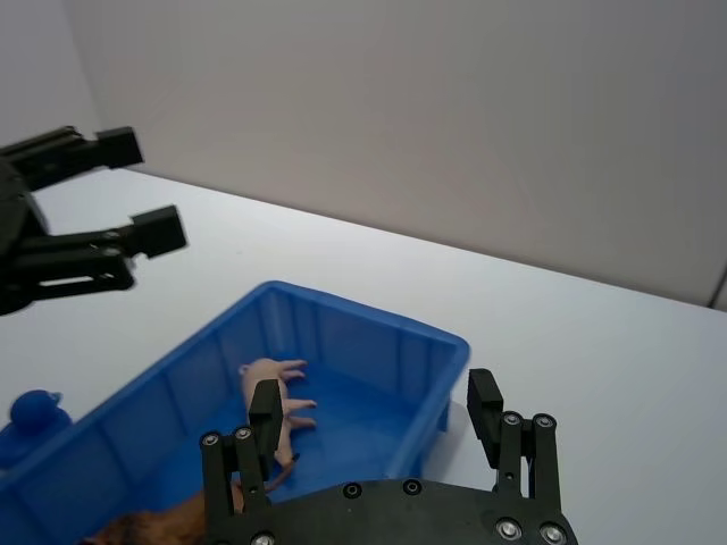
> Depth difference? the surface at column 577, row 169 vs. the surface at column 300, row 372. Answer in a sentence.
Along the optical axis, the surface at column 577, row 169 lies beyond the surface at column 300, row 372 by 8.3 centimeters.
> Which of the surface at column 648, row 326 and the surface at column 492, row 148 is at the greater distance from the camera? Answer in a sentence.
As for the surface at column 648, row 326 and the surface at column 492, row 148, the farther away is the surface at column 492, row 148.
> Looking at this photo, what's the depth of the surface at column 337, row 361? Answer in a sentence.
From the viewpoint of this photo, the surface at column 337, row 361 is 36.8 centimeters away.
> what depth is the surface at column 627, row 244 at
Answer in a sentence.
The surface at column 627, row 244 is at a depth of 45.9 centimeters.
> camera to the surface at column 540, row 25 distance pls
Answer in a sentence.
The estimated depth of the surface at column 540, row 25 from the camera is 40.7 centimeters.
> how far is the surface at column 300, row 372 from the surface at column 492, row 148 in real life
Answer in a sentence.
The Euclidean distance from the surface at column 492, row 148 to the surface at column 300, row 372 measures 31.1 centimeters.
